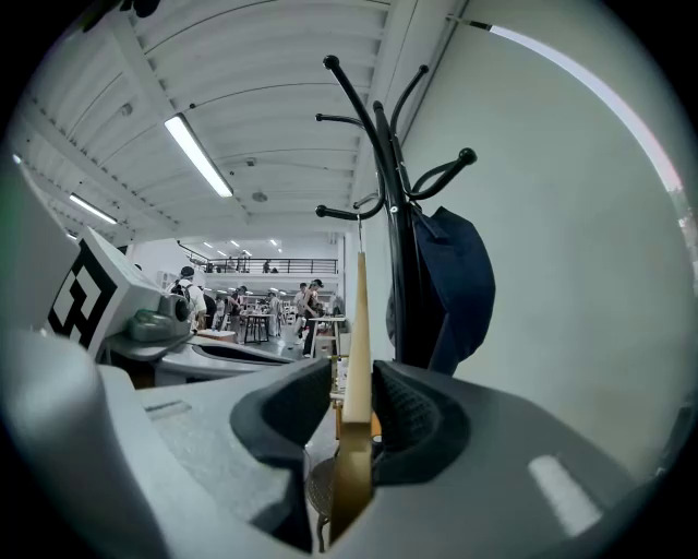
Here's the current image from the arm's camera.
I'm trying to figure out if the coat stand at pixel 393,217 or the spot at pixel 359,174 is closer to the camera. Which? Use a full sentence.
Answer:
Of the coat stand at pixel 393,217 and the spot at pixel 359,174, the lower depth value goes to the coat stand at pixel 393,217.
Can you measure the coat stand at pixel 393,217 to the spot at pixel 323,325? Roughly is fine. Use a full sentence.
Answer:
The distance separating the coat stand at pixel 393,217 and the spot at pixel 323,325 is roughly 312 centimetres.
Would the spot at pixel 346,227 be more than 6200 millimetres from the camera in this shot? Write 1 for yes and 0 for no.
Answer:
0
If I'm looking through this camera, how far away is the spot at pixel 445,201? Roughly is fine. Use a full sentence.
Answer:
In this image, the depth of the spot at pixel 445,201 is roughly 75 centimetres.
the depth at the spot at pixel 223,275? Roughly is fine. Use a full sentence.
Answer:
The spot at pixel 223,275 has a depth from the camera of 360 centimetres.
